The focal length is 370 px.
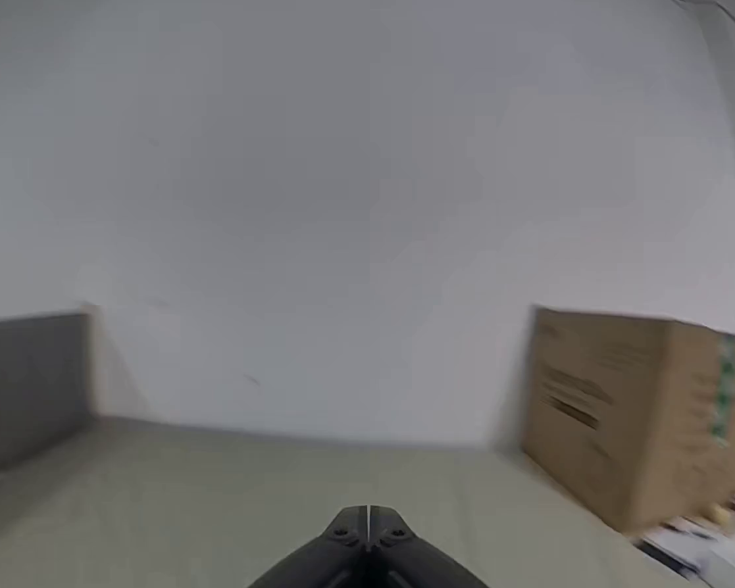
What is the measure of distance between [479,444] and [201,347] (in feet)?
3.267

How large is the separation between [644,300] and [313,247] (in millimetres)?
1299

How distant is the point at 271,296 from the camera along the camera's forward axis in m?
1.137

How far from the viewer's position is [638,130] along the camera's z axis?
4.151 feet

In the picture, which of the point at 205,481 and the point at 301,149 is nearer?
the point at 205,481

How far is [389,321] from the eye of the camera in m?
1.168

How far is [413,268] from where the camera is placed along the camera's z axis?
117.8 cm

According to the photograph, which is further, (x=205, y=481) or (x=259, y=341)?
(x=259, y=341)

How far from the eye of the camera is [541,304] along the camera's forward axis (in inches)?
47.87

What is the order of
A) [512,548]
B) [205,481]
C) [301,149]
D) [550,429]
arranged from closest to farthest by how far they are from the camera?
[512,548], [205,481], [550,429], [301,149]

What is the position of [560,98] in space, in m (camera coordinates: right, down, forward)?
(0.741, -0.796, 1.232)

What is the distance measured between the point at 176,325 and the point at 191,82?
857mm

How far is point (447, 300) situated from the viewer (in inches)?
46.71

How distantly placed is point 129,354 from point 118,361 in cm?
5.4

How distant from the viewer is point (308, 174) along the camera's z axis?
1.150 m

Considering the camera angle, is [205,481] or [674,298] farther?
[674,298]

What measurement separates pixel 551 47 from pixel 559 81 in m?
0.176

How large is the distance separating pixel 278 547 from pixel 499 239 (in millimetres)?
1096

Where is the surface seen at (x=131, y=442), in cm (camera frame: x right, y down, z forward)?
(-69.9, 41.4, 89.5)

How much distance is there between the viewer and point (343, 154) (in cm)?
116.0

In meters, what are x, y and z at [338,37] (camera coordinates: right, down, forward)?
(-0.103, -0.934, 1.157)

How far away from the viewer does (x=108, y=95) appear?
1.075 metres

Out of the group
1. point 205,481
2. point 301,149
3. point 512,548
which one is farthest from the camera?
point 301,149
